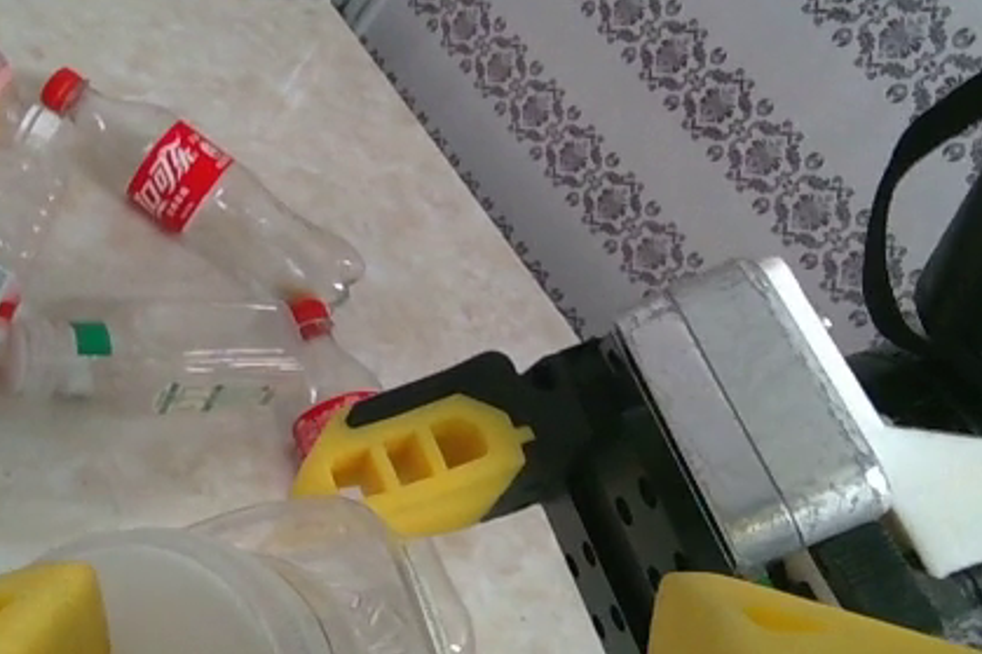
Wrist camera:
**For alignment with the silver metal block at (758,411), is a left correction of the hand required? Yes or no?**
No

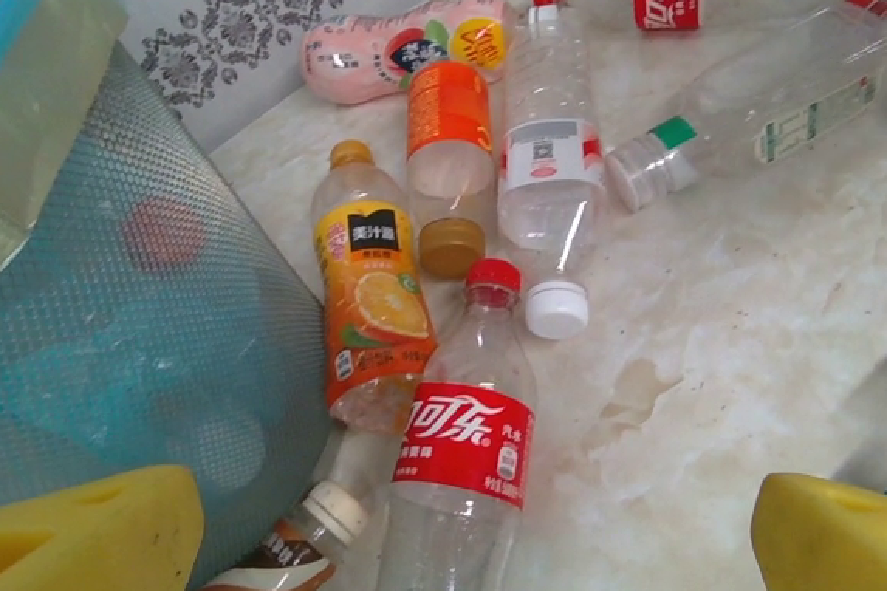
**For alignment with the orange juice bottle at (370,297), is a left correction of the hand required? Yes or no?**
Yes

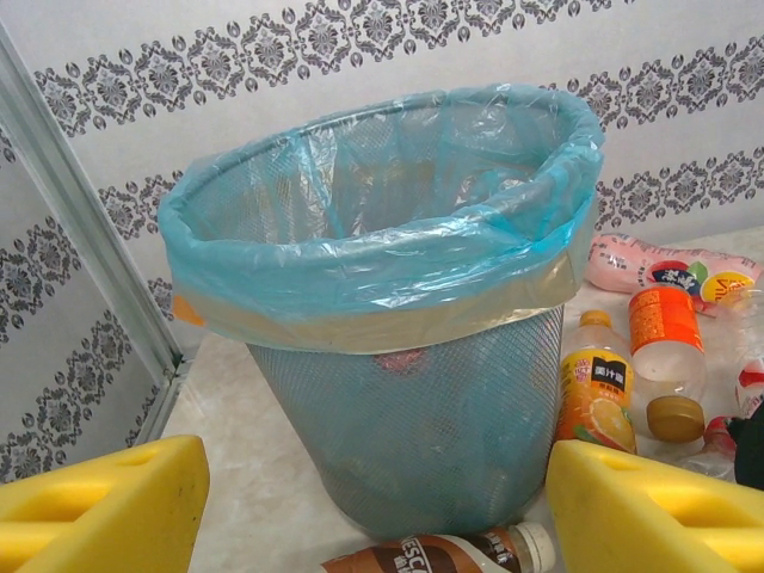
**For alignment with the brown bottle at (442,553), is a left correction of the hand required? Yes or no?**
No

